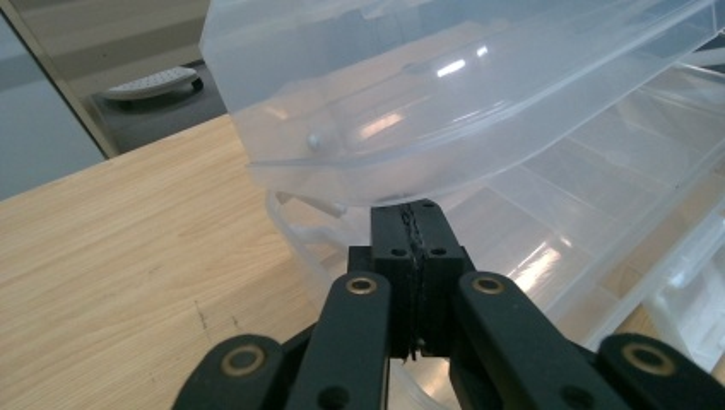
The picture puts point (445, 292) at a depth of 8.1 centimetres.
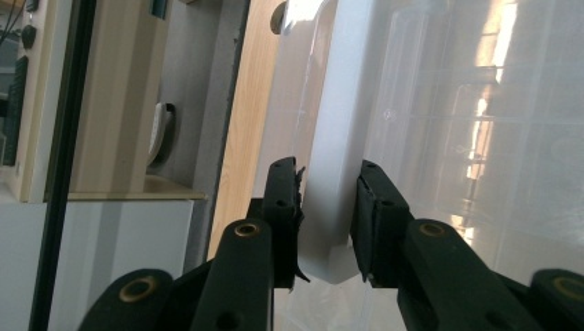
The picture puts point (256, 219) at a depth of 7.9 centimetres.
